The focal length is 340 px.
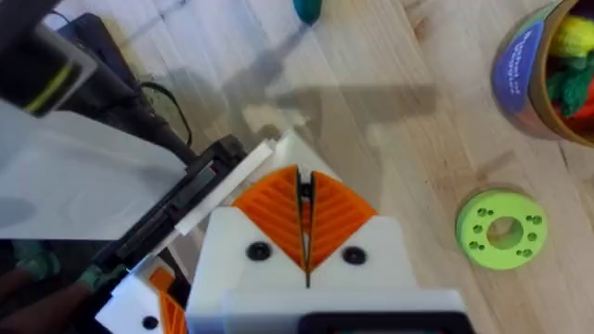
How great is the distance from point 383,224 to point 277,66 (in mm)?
269

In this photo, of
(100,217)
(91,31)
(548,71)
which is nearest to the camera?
(100,217)

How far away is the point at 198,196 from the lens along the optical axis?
7.51 inches

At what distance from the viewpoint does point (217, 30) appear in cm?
36.0

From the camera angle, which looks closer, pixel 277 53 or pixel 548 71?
pixel 548 71

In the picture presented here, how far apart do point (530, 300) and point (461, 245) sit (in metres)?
0.115

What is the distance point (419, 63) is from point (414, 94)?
0.104ft

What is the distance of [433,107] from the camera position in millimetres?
361

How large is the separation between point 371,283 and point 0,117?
4.75 inches

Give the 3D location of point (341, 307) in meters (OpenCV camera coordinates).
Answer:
(0.011, 0.040, 0.093)

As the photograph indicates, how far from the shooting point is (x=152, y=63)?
14.58 inches

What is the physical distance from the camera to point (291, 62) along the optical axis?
36.1 centimetres

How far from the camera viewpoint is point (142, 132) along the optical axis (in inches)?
7.79

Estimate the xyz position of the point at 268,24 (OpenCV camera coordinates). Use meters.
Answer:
(-0.034, -0.144, 0.356)

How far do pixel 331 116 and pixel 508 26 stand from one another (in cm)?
19.9

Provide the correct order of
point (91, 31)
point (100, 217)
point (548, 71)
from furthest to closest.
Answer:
point (91, 31)
point (548, 71)
point (100, 217)

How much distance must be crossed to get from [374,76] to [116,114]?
0.836ft

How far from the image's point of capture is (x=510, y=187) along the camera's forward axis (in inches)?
14.63

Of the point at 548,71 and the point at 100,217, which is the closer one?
the point at 100,217

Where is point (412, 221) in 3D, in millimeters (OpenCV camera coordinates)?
(126, 67, 384)

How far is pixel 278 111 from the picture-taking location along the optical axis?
1.218ft

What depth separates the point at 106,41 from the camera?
362 mm
